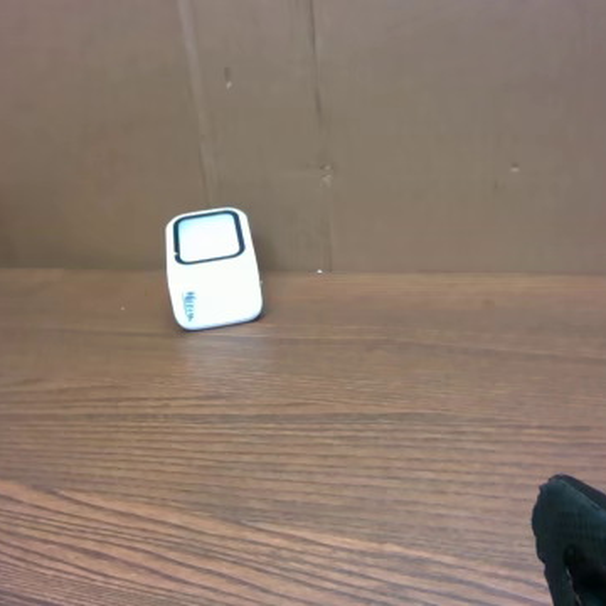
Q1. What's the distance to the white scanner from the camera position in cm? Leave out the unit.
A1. 53.6

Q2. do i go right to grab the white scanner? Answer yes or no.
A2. No

